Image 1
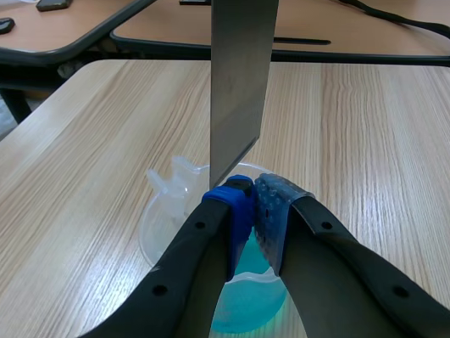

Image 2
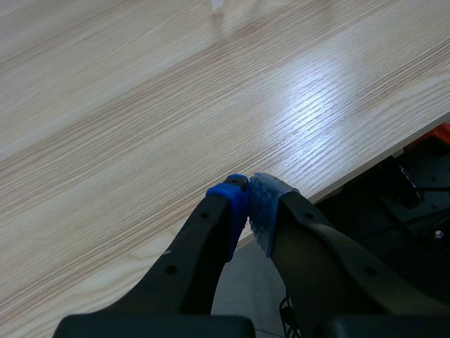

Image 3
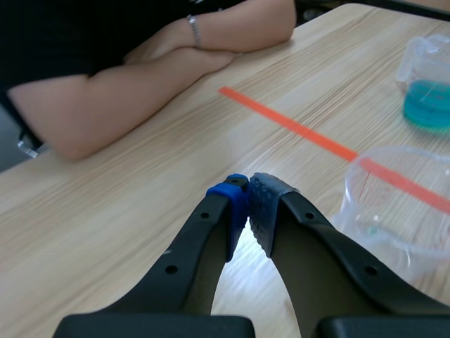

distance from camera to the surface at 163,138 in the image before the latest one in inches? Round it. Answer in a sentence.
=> The z-distance from the camera to the surface at 163,138 in the image before the latest one is 10 in.
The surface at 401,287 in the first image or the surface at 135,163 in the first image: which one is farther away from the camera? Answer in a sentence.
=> Out of the surface at 401,287 in the first image and the surface at 135,163 in the first image, the one further from the camera is the surface at 135,163 in the first image.
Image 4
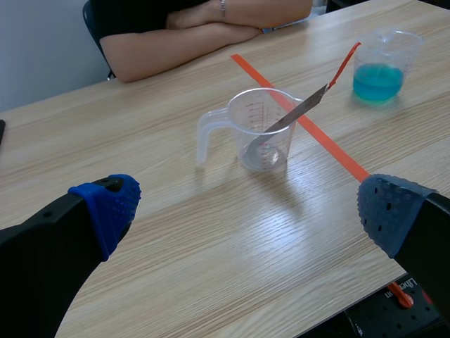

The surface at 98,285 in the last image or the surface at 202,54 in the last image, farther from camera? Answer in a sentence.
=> Depth comparison of the surface at 98,285 in the last image and the surface at 202,54 in the last image: the farther is the surface at 202,54 in the last image.
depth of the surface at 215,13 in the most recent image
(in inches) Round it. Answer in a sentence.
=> The surface at 215,13 in the most recent image sits 25 in from the camera.
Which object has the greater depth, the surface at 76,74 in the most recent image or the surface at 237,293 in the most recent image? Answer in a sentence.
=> As for the surface at 76,74 in the most recent image and the surface at 237,293 in the most recent image, the farther away is the surface at 76,74 in the most recent image.
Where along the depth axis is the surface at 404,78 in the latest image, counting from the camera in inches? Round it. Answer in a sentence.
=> Measured from the camera, the surface at 404,78 in the latest image is 18 in away.
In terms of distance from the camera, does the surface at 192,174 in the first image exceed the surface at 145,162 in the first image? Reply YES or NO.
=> NO
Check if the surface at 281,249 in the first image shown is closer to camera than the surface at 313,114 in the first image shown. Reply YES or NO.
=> YES
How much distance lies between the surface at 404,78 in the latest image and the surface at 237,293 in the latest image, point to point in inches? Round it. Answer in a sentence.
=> The estimated distance from the surface at 237,293 in the latest image to the surface at 404,78 in the latest image is 17 in.
